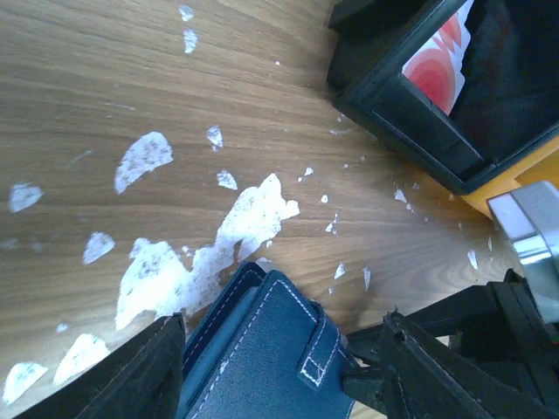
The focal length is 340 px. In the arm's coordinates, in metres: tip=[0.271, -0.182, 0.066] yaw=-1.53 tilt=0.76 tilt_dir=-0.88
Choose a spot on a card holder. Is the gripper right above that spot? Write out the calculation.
Card holder: pixel (262, 349)
Going straight down, the gripper lands at: (195, 294)
Offset right in the picture ≈ 0.017 m
Offset up in the picture ≈ -0.019 m
Picture right, in the arm's axes = (cos(yaw), sin(yaw)) = (cos(-1.53), sin(-1.53)) = (0.041, -0.999)
Picture up, in the arm's axes = (-sin(yaw), cos(yaw)) = (0.999, 0.041)
Move = offset right × picture right + offset up × picture up = 0.017 × (0.041, -0.999) + (-0.019) × (0.999, 0.041) = (-0.018, -0.018) m
Goal = tip + move = (0.271, -0.182) + (-0.018, -0.018) = (0.253, -0.200) m
Length of the move = √((-0.018)² + (-0.018)²) = 0.025 m
Lined up (within 0.02 m)? 0.025 ≥ 0.02, so no
